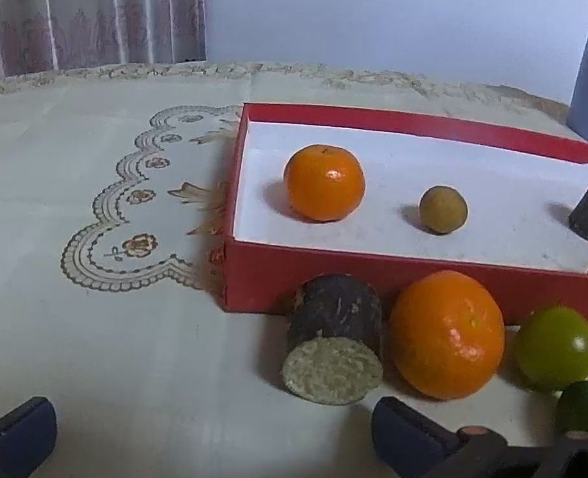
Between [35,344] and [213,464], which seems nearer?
[213,464]

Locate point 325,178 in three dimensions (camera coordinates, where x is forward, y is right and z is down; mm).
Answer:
(243, 16, -31)

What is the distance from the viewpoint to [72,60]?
878 millimetres

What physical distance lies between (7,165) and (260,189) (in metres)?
0.20

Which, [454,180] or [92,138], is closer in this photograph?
[454,180]

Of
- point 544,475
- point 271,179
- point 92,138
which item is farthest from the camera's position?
point 92,138

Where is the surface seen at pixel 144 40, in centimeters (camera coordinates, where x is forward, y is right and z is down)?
(112.6, -36.6, -52.2)

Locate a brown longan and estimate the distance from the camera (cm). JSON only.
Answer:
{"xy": [442, 209], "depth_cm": 24.8}

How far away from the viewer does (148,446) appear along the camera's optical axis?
5.29 inches

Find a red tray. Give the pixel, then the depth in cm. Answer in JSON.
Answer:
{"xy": [293, 277], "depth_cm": 18.2}

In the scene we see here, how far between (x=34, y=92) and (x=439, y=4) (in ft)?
3.08

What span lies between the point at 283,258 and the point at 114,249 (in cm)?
9.8

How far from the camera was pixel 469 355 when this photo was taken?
0.488 ft

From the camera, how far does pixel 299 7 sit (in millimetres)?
1141

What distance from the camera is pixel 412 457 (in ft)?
0.36

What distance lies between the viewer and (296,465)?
0.442 feet

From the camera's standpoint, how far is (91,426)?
0.451ft

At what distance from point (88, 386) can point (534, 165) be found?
0.35 meters

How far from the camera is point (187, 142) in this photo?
0.35 metres
